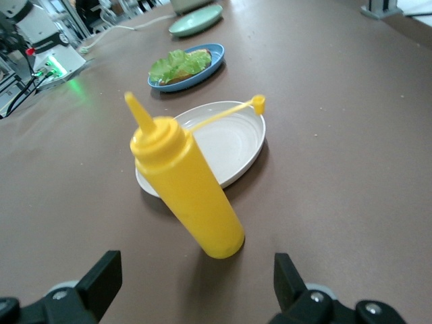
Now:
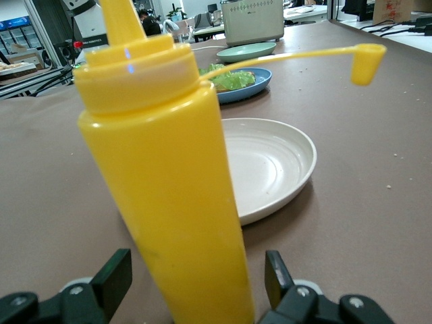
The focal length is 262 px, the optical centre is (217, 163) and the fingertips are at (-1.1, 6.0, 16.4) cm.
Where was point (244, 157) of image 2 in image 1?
[218, 135]
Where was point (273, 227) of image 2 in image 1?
[246, 182]
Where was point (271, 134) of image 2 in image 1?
[233, 112]
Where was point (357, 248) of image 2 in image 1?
[298, 182]
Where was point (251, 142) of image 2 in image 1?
[220, 121]
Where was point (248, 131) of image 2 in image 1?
[216, 113]
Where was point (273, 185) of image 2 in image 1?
[241, 153]
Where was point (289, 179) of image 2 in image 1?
[251, 145]
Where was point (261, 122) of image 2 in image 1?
[223, 104]
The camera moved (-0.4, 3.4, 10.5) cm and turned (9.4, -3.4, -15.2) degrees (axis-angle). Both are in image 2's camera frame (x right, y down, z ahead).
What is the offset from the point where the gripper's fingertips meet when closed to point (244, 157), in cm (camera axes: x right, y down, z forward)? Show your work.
In image 1: (218, 135)
Lens distortion: small
Corrected for the turn = (218, 135) rotated by (-9.4, 3.4, 15.2) degrees = (235, 181)
Disparity in y = 181 - 157 = 24 px
Pixels from centre = 181 - 163 = 18 px
Depth = (focal length × move down - pixels from centre × move ahead) / disparity = (262 × 3.4 - 18 × 10.5) / 24 = (890.8 - 189) / 24 = 701.8 / 24 = 29.2 cm
Right of the camera = (x - centre x) × depth / focal length = (244 - 217) × 29.2 / 262 = 3.0 cm
Down from the camera = (y - centre y) × depth / focal length = (157 - 163) × 29.2 / 262 = -0.7 cm
From the fingertips = (right, down, depth) - fingertips = (3.0, -0.7, 29.2) - (-1.1, 6.0, 16.4) = (4.1, -6.7, 12.8) cm
Between the fingers? no
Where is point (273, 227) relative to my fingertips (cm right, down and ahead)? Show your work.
In image 1: (246, 182)
Lens distortion: small
Corrected for the turn = (246, 182) rotated by (-9.4, 3.4, 15.2) degrees = (251, 235)
Disparity in x = 251 - 273 = -22 px
Pixels from centre = 251 - 217 = 34 px
Depth = (focal length × move right - pixels from centre × move ahead) / disparity = (262 × (-0.4) - 34 × 10.5) / (-22) = (-104.8 - 357) / (-22) = -461.8 / (-22) = 21.0 cm
Right of the camera = (x - centre x) × depth / focal length = (273 - 217) × 21.0 / 262 = 4.5 cm
Down from the camera = (y - centre y) × depth / focal length = (227 - 163) × 21.0 / 262 = 5.1 cm
From the fingertips = (right, down, depth) - fingertips = (4.5, 5.1, 21.0) - (-1.1, 6.0, 16.4) = (5.6, -0.9, 4.6) cm
Between the fingers? no
